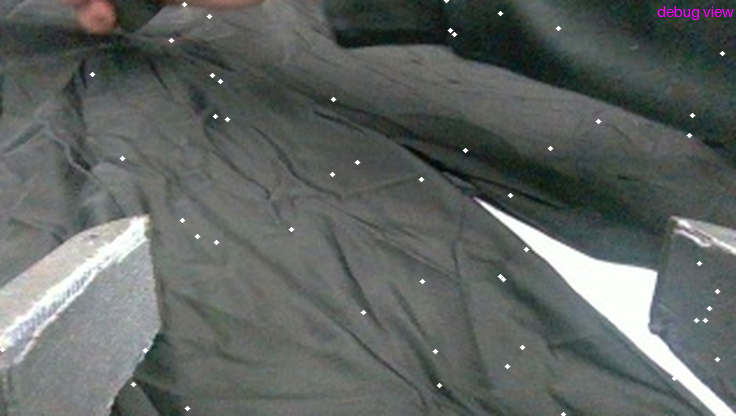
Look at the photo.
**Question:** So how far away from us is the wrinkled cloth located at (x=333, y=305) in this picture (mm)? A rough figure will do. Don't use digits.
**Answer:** One hundred eighty-six millimetres.

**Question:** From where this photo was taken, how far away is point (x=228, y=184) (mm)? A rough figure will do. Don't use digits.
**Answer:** Two hundred twenty-one millimetres.

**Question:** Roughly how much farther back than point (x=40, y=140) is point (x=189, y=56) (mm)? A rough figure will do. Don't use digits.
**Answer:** Seventy millimetres.

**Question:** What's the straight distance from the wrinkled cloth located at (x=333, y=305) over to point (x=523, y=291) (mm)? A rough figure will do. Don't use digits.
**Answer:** Eighty millimetres.

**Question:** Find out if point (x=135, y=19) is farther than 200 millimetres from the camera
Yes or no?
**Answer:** Yes.

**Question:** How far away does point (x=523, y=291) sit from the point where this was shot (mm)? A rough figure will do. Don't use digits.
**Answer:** Two hundred eight millimetres.

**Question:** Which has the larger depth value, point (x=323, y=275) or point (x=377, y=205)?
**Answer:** Point (x=377, y=205).

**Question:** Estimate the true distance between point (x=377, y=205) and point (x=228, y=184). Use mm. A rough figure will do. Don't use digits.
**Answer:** Sixty-seven millimetres.

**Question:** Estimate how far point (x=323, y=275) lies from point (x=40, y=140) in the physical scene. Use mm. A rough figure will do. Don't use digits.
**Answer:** One hundred forty-one millimetres.

